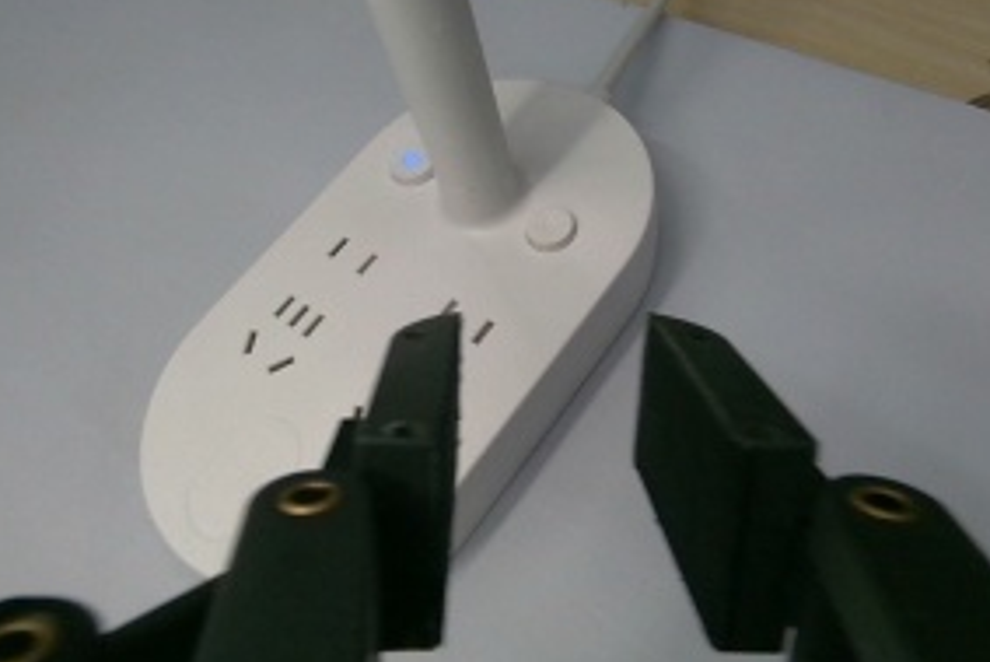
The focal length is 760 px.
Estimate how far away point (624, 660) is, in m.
0.18
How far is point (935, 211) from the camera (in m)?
0.23
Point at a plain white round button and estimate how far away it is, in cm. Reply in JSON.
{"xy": [547, 225], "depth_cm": 21.5}
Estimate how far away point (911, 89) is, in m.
0.25
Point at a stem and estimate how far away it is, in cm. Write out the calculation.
Pixel: (435, 57)
Opposite edges: (393, 66), (478, 33)
Size in the image = √((478 - 393)² + (66 - 33)²) = 91 px
Real size ≈ 2.1 cm
Depth = focal length · real size / size in the image = 760 · 2.1 / 91 = 17.5 cm
